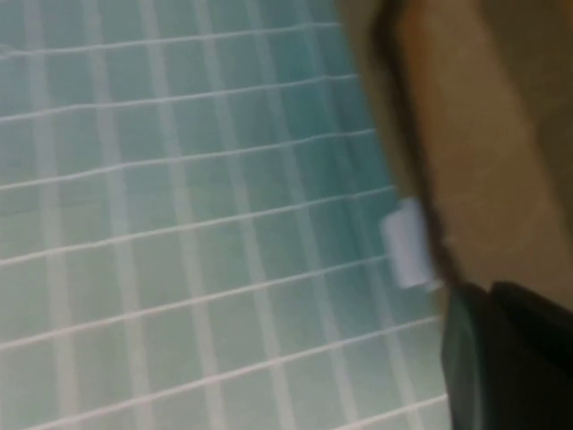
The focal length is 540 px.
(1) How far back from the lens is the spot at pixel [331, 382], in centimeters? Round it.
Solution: 35 centimeters
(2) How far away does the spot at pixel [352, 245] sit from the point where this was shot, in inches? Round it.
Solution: 15 inches
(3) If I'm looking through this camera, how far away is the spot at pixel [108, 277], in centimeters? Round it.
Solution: 34 centimeters
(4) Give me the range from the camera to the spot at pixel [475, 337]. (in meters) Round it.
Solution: 0.08 meters
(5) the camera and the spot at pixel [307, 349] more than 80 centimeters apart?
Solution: nope
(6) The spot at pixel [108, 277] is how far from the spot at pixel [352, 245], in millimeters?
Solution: 165 millimeters
